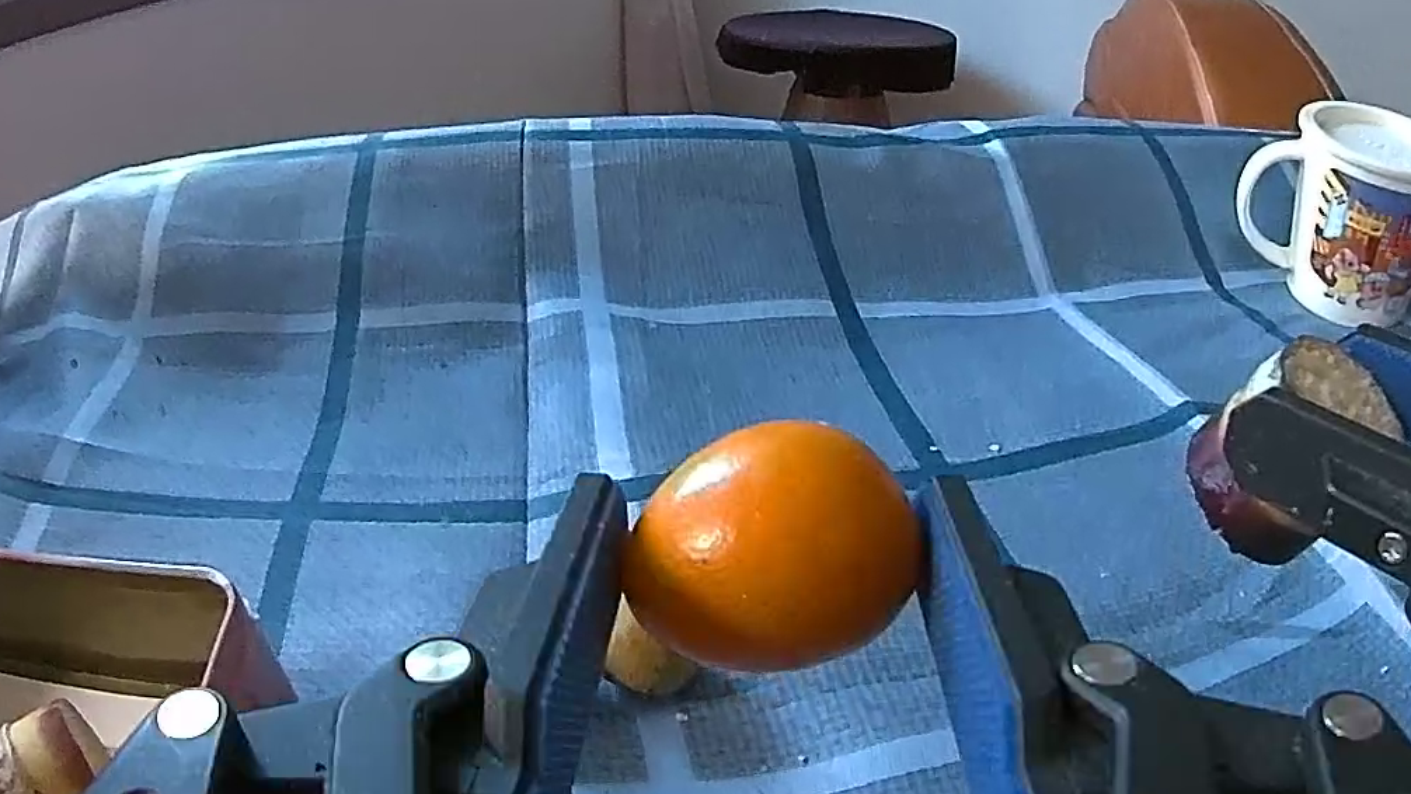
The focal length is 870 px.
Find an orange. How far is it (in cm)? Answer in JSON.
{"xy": [780, 544], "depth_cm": 10.0}
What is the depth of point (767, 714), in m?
0.182
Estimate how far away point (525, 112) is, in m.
2.016
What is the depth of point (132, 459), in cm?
23.7
